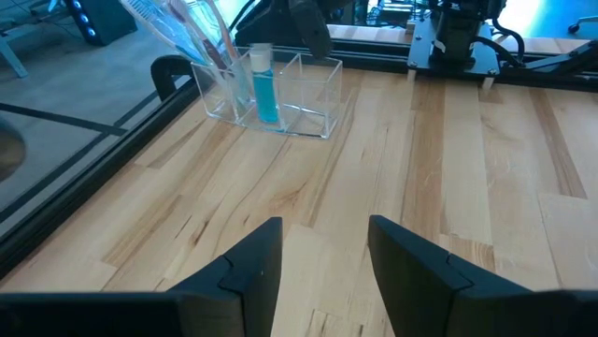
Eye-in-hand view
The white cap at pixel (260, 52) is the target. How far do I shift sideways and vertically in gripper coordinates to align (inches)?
left by 2.3 in, then up by 2.5 in
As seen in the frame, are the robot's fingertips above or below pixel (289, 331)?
above
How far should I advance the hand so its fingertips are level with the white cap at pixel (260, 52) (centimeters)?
27.7 cm
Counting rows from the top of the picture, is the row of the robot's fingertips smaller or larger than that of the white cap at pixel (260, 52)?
larger
